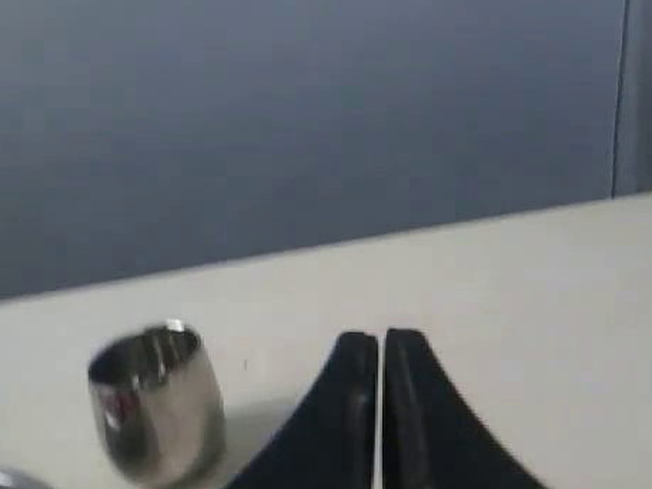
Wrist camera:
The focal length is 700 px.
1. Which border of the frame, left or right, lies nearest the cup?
left
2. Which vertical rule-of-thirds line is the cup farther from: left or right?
right
